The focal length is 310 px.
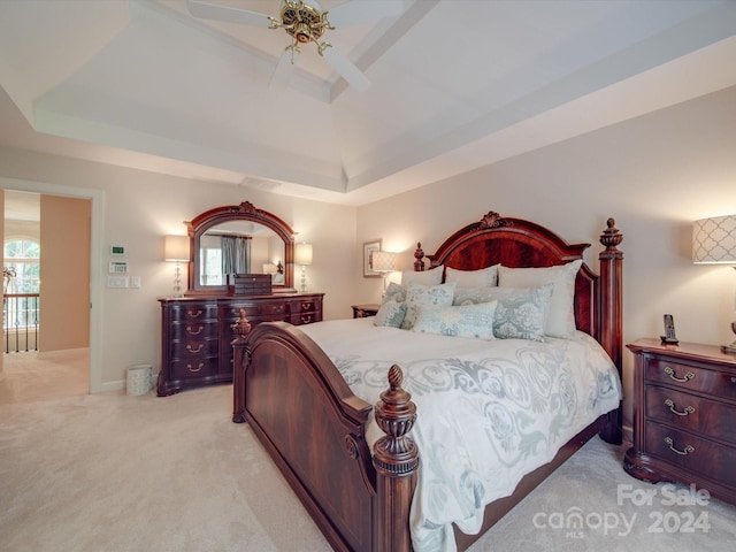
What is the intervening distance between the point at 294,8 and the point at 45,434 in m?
3.51

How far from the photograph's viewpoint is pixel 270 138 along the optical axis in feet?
11.8

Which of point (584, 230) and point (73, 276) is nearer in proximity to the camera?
point (584, 230)

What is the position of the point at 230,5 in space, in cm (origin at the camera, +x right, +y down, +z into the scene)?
(-104, -205, 236)

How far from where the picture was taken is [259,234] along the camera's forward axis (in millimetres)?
4234

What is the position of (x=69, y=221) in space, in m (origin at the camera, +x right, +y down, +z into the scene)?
(-4.76, -0.87, 4.97)

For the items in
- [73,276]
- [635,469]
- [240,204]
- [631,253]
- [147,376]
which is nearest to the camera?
[635,469]

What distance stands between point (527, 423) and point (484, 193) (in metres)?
2.51

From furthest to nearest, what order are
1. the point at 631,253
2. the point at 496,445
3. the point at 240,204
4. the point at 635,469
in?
the point at 240,204
the point at 631,253
the point at 635,469
the point at 496,445

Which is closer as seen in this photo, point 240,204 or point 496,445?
point 496,445

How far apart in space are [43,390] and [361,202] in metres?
4.42

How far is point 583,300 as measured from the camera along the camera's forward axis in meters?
2.51

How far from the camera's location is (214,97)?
306 cm

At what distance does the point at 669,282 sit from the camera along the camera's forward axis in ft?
7.16

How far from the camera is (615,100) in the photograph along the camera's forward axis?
212cm

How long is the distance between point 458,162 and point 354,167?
144 centimetres

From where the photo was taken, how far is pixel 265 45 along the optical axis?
9.20 feet

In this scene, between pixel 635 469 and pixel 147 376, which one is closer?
pixel 635 469

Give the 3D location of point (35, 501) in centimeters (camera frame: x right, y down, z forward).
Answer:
(-181, 123, 169)

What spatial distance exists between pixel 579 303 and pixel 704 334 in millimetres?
712

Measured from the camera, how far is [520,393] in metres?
1.48

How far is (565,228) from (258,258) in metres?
3.54

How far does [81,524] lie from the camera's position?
1.54 meters
